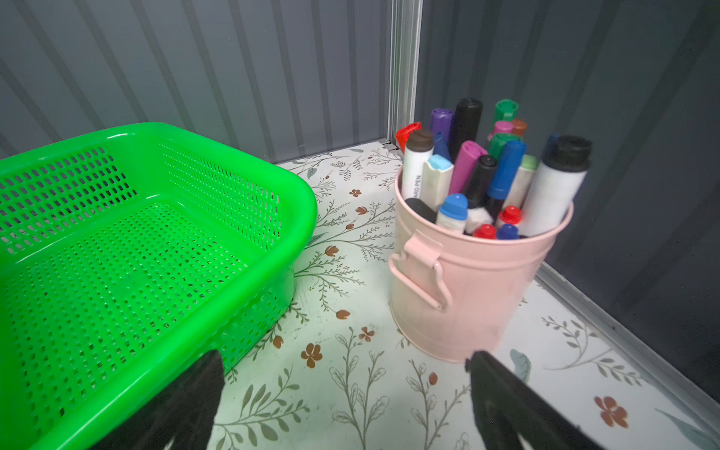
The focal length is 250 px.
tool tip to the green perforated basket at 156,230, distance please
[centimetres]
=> 32.5
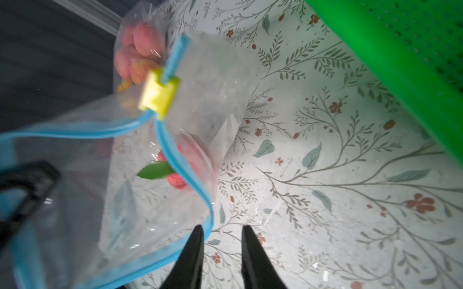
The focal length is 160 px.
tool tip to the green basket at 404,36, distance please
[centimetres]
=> 23.2
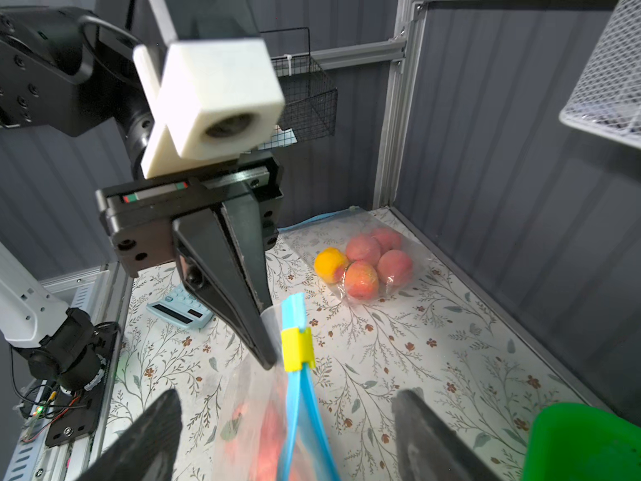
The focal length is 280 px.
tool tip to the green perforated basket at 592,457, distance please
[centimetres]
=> 44.5
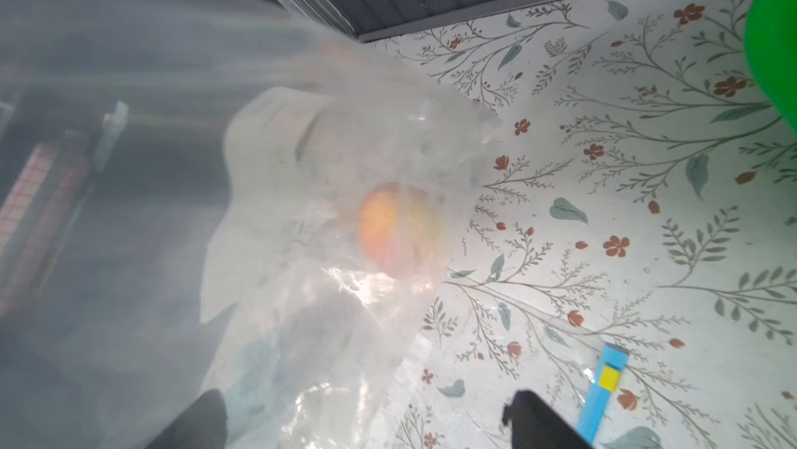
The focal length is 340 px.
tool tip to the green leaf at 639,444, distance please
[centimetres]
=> 22.8
